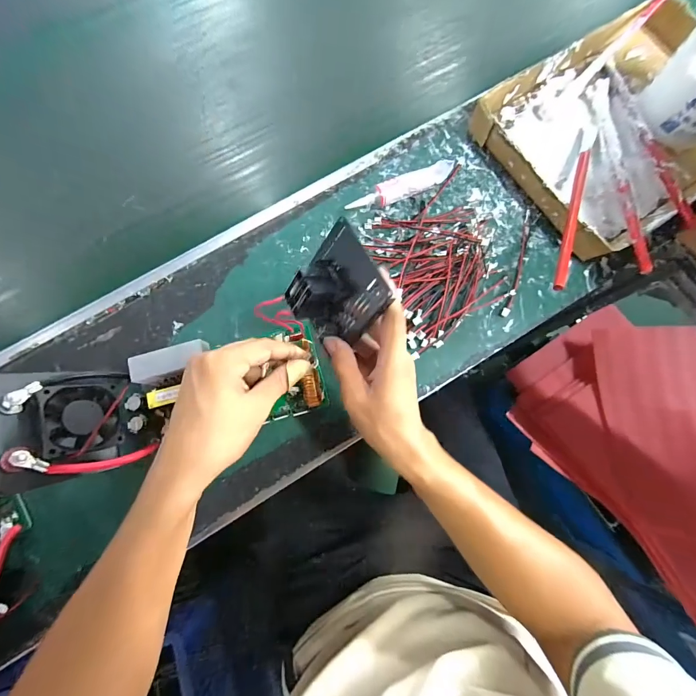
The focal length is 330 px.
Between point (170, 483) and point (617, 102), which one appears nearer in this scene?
point (170, 483)

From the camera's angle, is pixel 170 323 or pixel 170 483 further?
pixel 170 323

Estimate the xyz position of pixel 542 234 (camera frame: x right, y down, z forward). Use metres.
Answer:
(0.232, -0.136, 0.399)

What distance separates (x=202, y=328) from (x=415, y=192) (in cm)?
29.4

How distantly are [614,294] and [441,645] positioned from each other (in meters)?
0.529

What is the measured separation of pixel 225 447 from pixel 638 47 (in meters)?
0.717

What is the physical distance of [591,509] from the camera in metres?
0.762

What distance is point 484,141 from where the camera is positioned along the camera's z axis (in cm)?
41.3

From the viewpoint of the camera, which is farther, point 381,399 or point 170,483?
point 381,399

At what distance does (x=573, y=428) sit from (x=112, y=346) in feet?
2.895

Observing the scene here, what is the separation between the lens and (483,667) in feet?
0.973

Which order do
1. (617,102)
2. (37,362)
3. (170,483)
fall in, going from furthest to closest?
1. (617,102)
2. (37,362)
3. (170,483)

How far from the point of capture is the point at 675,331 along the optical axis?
81.5 centimetres

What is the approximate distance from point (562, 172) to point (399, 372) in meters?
0.353

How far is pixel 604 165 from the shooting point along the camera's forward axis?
419 mm

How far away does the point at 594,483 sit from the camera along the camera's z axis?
73.4 cm

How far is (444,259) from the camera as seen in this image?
0.378 meters

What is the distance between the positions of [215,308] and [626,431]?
0.986 metres

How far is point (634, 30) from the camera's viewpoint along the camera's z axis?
16.83 inches

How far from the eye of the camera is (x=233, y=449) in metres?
0.243

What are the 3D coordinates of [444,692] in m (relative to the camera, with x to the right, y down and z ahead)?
(0.079, 0.282, 0.274)

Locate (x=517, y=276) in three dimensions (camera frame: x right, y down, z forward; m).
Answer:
(0.195, -0.082, 0.385)

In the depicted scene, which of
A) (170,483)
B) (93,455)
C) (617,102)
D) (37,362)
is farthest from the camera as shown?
(617,102)
